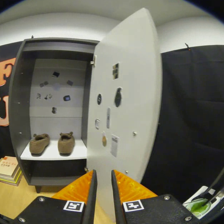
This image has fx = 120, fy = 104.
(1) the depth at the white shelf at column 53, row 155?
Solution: About 0.463 m from the camera.
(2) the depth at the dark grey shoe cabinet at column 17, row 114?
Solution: About 0.400 m from the camera.
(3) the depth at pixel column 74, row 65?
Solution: About 0.717 m from the camera.
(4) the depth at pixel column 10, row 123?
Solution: About 0.333 m from the camera.
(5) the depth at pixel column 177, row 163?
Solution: About 0.824 m from the camera.
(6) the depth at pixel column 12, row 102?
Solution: About 0.340 m from the camera.
